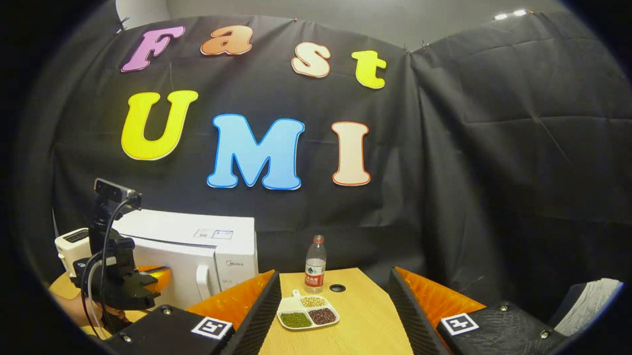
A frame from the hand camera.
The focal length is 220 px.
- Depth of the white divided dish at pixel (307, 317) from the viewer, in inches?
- Approximately 17.3 in.
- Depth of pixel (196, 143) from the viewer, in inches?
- Approximately 27.6 in.
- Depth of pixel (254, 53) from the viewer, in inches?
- Approximately 30.1 in.
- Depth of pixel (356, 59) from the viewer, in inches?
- Approximately 36.0 in.
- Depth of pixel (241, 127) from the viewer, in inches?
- Approximately 29.8 in.
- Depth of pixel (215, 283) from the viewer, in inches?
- Approximately 14.1 in.
